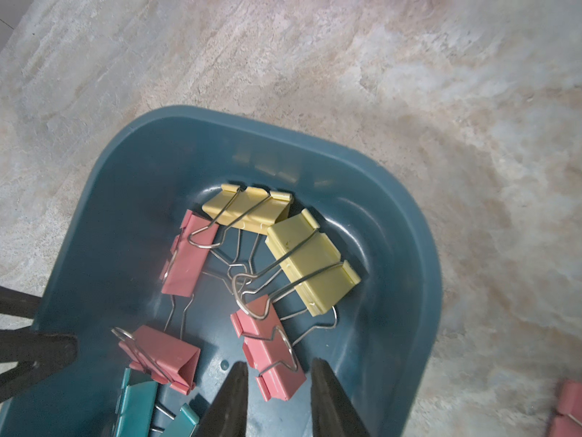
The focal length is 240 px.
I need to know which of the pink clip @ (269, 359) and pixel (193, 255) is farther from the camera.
Pixel (193, 255).
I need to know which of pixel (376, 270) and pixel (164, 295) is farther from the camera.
Pixel (164, 295).
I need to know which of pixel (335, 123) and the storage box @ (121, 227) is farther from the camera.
Pixel (335, 123).
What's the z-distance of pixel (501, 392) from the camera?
12.1 cm.
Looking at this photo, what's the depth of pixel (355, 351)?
13.2 cm.
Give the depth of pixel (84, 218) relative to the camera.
12.0 cm.
